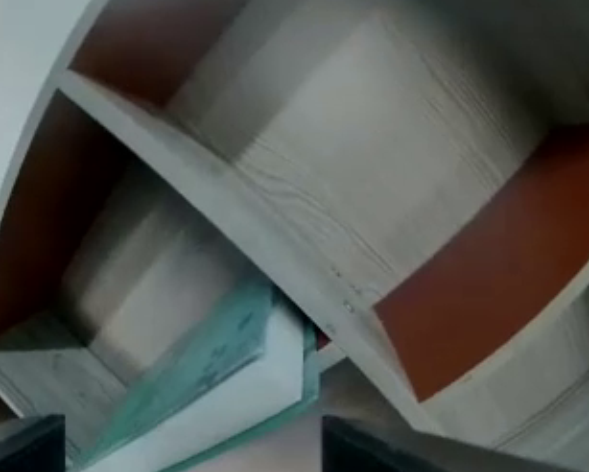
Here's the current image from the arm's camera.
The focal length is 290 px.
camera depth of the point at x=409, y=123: 24.8 cm.
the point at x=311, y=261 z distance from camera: 18.7 cm.
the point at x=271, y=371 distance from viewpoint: 11.1 cm.
